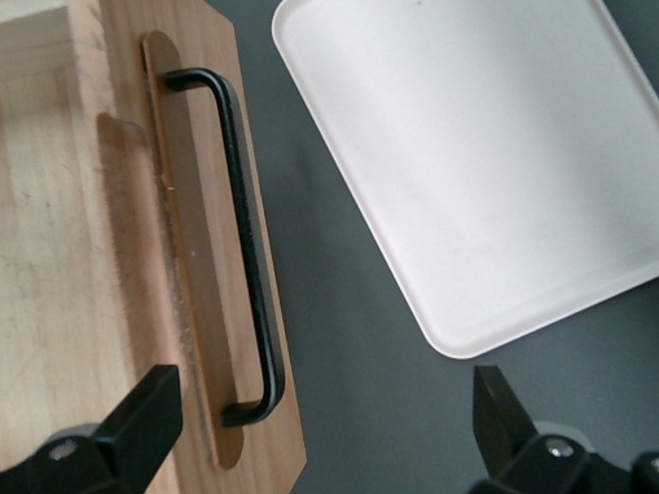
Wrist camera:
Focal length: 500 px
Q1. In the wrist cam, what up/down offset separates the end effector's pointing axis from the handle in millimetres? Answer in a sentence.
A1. The vertical component of the handle's offset from the gripper axis, in the wrist image, is 53mm down.

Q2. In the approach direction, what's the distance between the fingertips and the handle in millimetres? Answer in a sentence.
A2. Looking down the gripper's axis, the fingertips are behind the handle by 69mm.

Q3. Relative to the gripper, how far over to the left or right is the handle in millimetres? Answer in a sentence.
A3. The left/right gap between the gripper fingers and the handle measures 39mm left.

